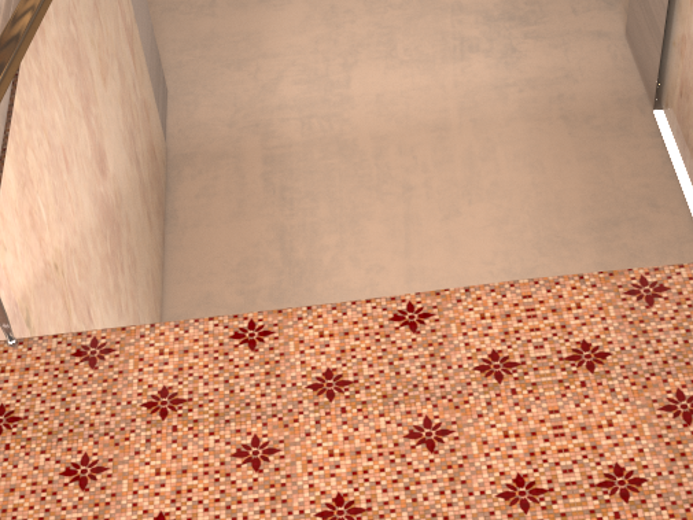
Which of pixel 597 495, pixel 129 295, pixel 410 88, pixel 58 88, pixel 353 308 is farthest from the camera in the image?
pixel 410 88

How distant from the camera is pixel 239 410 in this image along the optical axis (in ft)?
13.3

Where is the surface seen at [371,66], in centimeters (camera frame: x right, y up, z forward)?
(21, 161, 1078)

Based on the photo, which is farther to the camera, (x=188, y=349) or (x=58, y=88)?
(x=58, y=88)

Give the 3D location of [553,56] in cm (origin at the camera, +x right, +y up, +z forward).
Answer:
(174, 166, 1065)

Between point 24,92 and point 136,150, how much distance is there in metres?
2.94

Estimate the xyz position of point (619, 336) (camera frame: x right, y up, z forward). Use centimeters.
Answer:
(93, -26, 414)

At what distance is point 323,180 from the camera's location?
9714 millimetres

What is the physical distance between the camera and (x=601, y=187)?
30.7 ft

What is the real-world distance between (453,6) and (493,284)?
7353 millimetres

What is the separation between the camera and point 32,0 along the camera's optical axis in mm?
5478

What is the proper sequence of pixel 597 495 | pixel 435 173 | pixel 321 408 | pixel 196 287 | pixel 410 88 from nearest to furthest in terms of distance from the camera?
pixel 597 495, pixel 321 408, pixel 196 287, pixel 435 173, pixel 410 88

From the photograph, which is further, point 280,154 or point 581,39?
point 581,39

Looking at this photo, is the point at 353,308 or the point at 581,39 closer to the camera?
the point at 353,308

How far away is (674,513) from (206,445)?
1504 mm

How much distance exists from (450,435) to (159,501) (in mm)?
960

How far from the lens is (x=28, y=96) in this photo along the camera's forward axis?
574 centimetres

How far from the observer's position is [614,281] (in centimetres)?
434

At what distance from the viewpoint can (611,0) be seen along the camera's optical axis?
1120cm

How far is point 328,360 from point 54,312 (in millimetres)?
1934

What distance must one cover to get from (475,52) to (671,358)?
705cm

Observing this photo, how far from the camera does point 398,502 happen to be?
146 inches

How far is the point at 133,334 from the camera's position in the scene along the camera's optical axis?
435 centimetres
